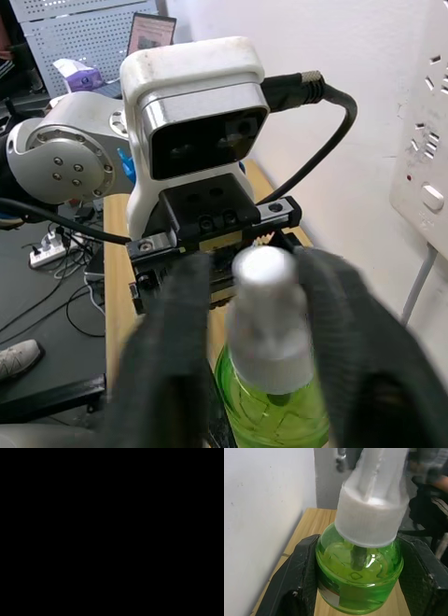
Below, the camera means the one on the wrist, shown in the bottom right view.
(1) I want to know how far the green liquid bottle near <359, 575> is from pixel <290, 519>. (in m)
Solution: about 0.411 m
(2) Give me the range from the camera to the green liquid bottle near <359, 575>. (in m)
Solution: about 0.068 m
(3) Verify: pixel <372, 608> has smaller depth from the camera than pixel <265, 498>. Answer yes or no.
Solution: yes
(4) From the camera, how far is pixel <353, 605>? (in m)
Solution: about 0.075 m
(5) Range to pixel <271, 565>? (in m)
Solution: about 0.370 m
